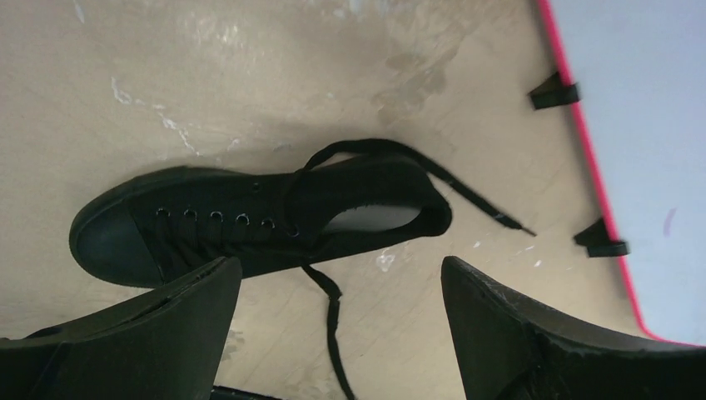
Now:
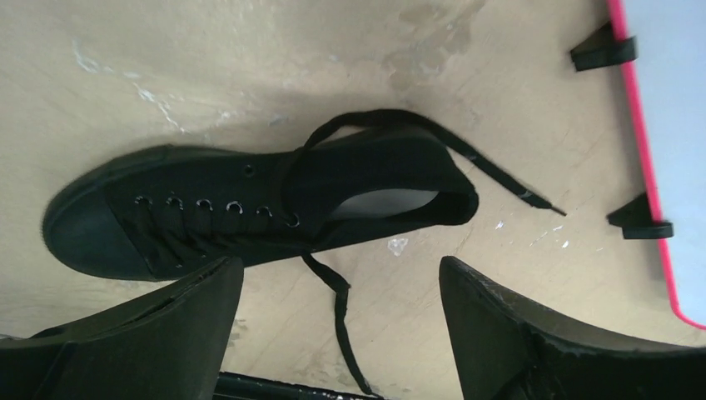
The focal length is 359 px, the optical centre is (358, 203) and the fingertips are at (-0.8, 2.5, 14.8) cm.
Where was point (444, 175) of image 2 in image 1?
[425, 194]
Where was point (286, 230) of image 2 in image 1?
[287, 239]
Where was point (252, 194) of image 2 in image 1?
[259, 207]
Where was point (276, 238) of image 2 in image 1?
[278, 246]
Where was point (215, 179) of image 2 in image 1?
[226, 194]
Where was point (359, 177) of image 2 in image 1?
[351, 194]
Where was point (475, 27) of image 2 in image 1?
[449, 72]
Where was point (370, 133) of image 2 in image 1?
[360, 159]
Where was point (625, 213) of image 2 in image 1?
[588, 233]
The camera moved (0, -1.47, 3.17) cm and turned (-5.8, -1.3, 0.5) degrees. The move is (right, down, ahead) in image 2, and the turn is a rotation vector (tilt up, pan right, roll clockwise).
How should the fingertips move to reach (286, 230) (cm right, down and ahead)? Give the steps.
In image 1: (287, 239)
Lens distortion: small
Without the rotation = (287, 239) rotated by (5.8, 1.3, -0.5) degrees = (296, 203)
Shift in y = 203 − 230 = -27 px
Pixels from centre = 203 − 203 = 0 px
Depth = (focal length × move down − pixels from centre × move ahead) / shift = (359 × (-1.47) − 0 × 3.17) / (-27) = (-527.73 − 0) / (-27) = -527.73 / (-27) = 19.5 cm
Right of the camera = (x − centre x) × depth / focal length = (286 − 358) × 19.5 / 359 = -3.9 cm
Down from the camera = (y − centre y) × depth / focal length = (230 − 203) × 19.5 / 359 = 1.5 cm
From the fingertips = (right, down, depth) − fingertips = (-3.9, 1.5, 19.5) − (-0.8, 2.5, 14.8) = (-3.1, -1.0, 4.7) cm
Between the fingers? no
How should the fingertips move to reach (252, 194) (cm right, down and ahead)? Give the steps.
In image 1: (259, 207)
Lens distortion: small
Without the rotation = (259, 207) rotated by (5.8, 1.3, -0.5) degrees = (267, 171)
Shift in y = 171 − 194 = -23 px
Pixels from centre = 171 − 203 = -32 px
Depth = (focal length × move down − pixels from centre × move ahead) / shift = (359 × (-1.47) − (-32) × 3.17) / (-23) = (-527.73 − (-101.44)) / (-23) = -426.29 / (-23) = 18.5 cm
Right of the camera = (x − centre x) × depth / focal length = (252 − 358) × 18.5 / 359 = -5.5 cm
Down from the camera = (y − centre y) × depth / focal length = (194 − 203) × 18.5 / 359 = -0.5 cm
From the fingertips = (right, down, depth) − fingertips = (-5.5, -0.5, 18.5) − (-0.8, 2.5, 14.8) = (-4.7, -3.0, 3.7) cm
Between the fingers? no
